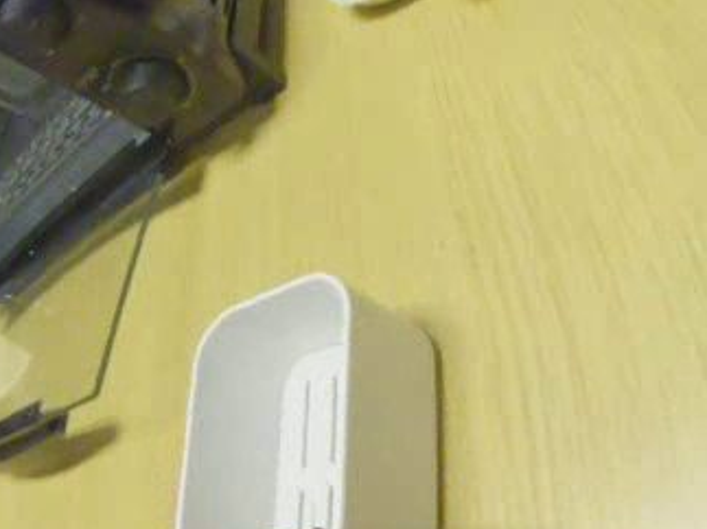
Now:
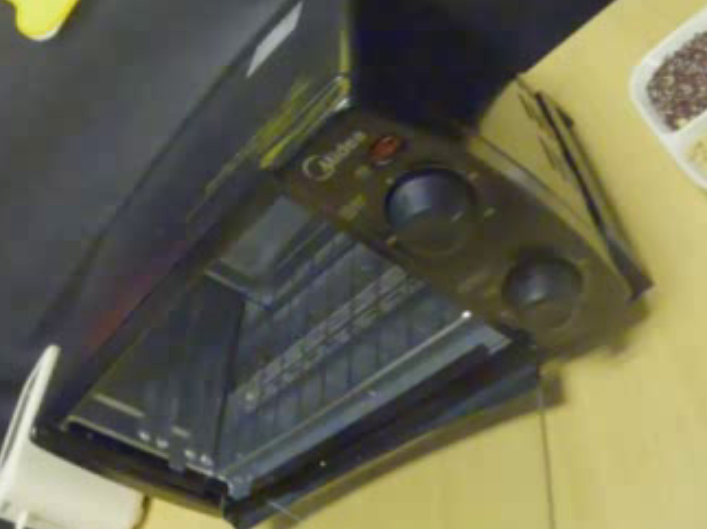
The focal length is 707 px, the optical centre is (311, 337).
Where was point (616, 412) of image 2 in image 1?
[229, 199]
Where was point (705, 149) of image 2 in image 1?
out of view
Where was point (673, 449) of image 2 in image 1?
[253, 230]
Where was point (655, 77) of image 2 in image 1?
out of view
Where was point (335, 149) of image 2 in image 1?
out of view
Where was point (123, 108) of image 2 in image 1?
out of view
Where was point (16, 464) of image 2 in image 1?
out of view
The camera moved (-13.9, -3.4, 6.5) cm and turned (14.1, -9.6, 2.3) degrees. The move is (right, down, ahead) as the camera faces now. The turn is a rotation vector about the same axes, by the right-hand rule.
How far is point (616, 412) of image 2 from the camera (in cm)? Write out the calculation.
Same point in image 1: (229, 199)
Lens distortion: too large to triangulate
Estimated depth ≈ 33.6 cm
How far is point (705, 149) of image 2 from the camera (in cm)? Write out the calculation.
Same point in image 1: out of view, so can't triangulate
Estimated depth ≈ 33.2 cm
